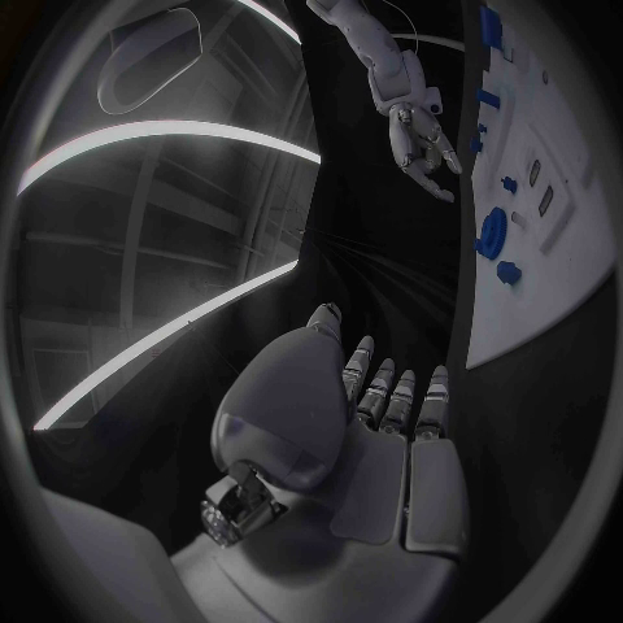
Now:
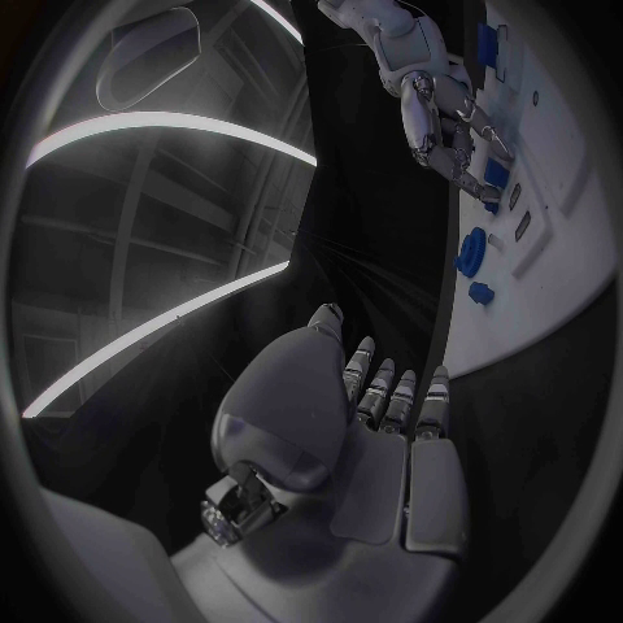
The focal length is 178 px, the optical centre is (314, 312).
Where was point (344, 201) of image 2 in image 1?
[351, 196]
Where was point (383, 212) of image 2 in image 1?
[391, 204]
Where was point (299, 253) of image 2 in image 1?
[307, 252]
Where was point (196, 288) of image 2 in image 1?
[206, 293]
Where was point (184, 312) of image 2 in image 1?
[195, 317]
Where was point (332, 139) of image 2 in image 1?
[336, 134]
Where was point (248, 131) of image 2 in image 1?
[250, 133]
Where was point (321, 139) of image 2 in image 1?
[323, 136]
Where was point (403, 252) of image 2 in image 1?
[412, 243]
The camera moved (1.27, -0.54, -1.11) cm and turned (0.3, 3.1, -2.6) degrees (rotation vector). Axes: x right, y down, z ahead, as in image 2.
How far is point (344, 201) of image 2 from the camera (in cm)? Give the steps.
In image 1: (351, 196)
Lens distortion: too large to triangulate
Depth ≈ 126.7 cm
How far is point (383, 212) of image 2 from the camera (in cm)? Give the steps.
In image 1: (391, 204)
Lens distortion: too large to triangulate
Depth ≈ 111.1 cm
